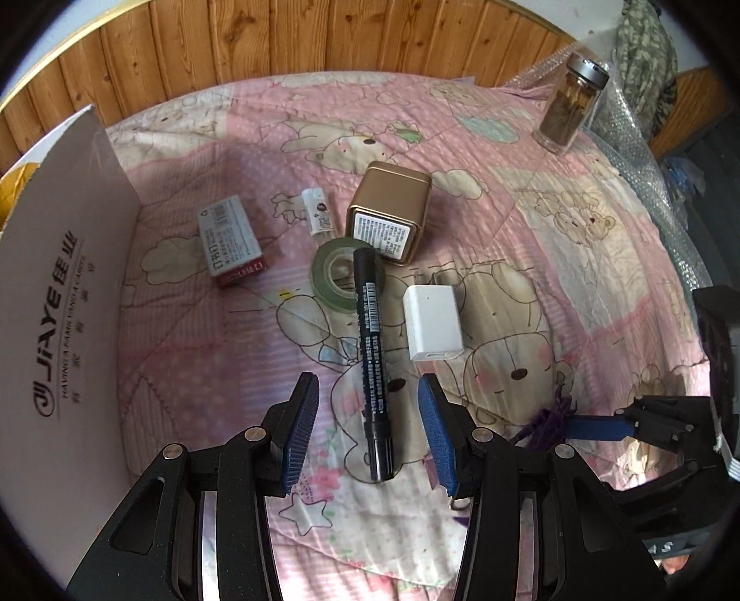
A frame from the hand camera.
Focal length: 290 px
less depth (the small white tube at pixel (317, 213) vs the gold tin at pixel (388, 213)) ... gold tin
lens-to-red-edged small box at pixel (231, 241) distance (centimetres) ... 17.2
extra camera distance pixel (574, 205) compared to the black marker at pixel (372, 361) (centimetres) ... 12.5
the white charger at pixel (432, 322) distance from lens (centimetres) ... 16.0
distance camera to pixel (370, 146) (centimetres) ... 25.4
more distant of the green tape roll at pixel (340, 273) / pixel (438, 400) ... green tape roll at pixel (340, 273)
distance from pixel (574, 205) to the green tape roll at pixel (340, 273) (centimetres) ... 31.5
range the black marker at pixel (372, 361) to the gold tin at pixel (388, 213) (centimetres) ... 8.5
